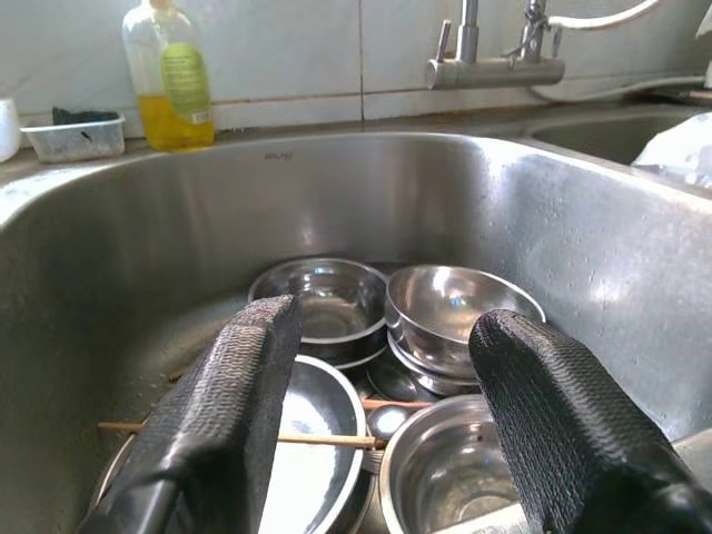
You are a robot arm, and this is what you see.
The vector from the point at column 148, row 372 to the thin wooden stick at column 323, row 439 has a length of twenty centimetres.
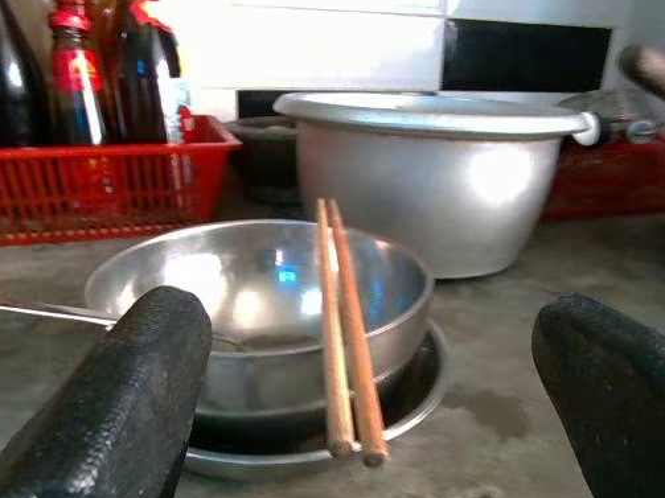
The vector from the point at column 21, row 171 to the point at column 8, row 107 has a length of seven centimetres.
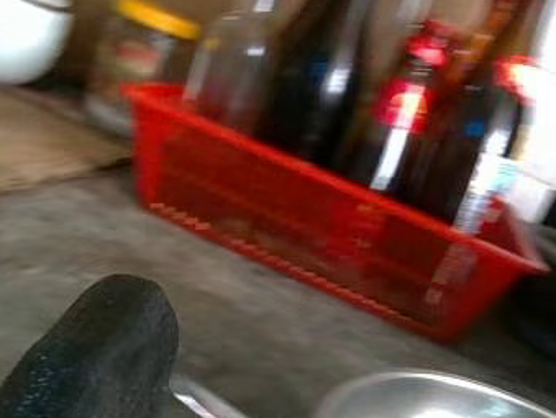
The vector from the point at column 402, row 197 to the point at column 322, row 123 has a length of eight centimetres.
